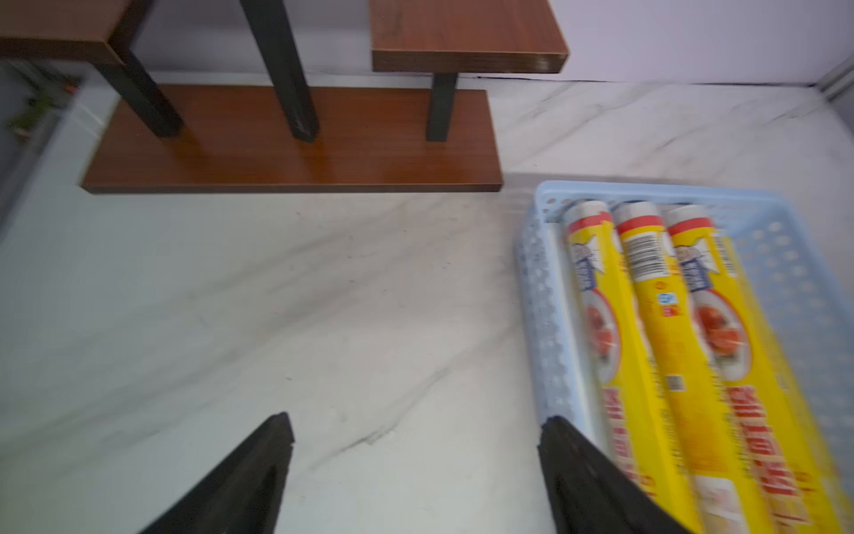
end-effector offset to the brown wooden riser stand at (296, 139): left by 150 millimetres, up by 49 millimetres, forward by 325 millimetres
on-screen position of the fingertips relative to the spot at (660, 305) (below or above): below
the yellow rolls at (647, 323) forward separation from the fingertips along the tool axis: 150 millimetres
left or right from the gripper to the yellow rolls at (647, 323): right
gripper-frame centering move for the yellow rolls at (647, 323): right by 199 millimetres, down by 75 millimetres
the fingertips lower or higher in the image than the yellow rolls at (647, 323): lower
